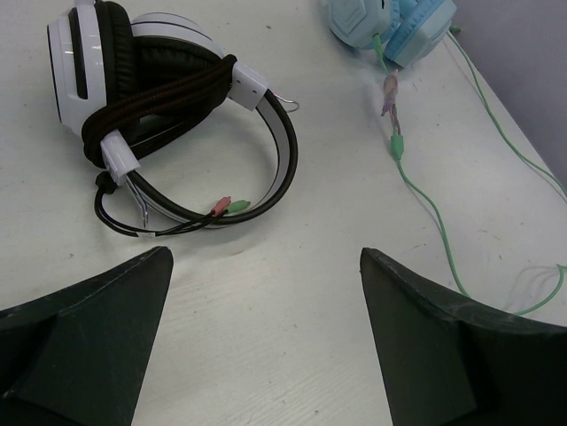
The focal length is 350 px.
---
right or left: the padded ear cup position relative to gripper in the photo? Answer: left
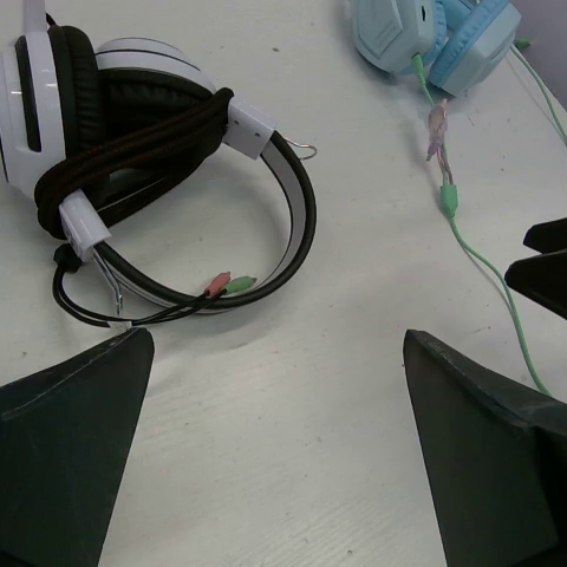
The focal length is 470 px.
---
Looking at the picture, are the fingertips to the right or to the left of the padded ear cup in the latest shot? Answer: right
